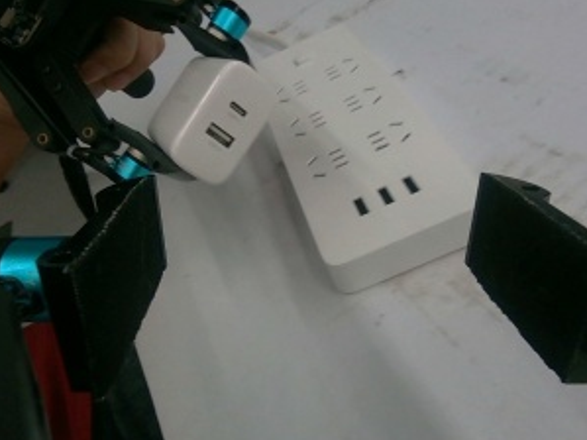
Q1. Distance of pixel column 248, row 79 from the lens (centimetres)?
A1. 16.6

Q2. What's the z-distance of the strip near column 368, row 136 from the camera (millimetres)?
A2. 257

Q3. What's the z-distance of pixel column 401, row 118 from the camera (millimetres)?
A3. 257

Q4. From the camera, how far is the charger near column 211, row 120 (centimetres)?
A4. 16.5

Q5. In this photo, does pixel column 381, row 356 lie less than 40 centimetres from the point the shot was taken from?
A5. yes

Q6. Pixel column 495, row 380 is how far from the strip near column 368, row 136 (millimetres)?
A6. 145

